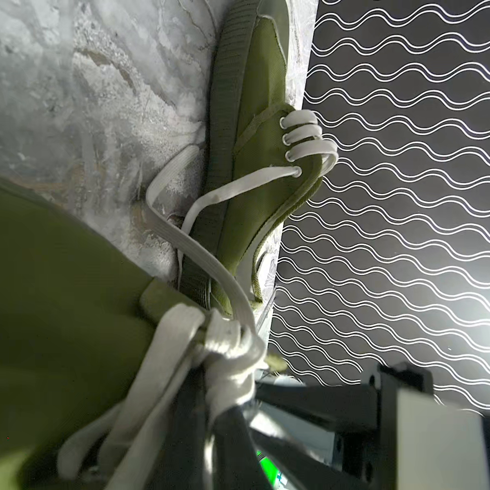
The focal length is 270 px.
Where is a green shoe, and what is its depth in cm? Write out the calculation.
Location: (271, 155)
Opposite edges: (209, 141), (334, 164)
Apparent size = √((334 − 209)² + (164 − 141)²) = 127 px
True size ≈ 9.5 cm
Distance = focal length × true size ÷ apparent size = 270 × 9.5 ÷ 127 = 20.2 cm
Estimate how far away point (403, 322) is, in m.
0.634
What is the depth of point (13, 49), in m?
0.096
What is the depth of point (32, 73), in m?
0.104
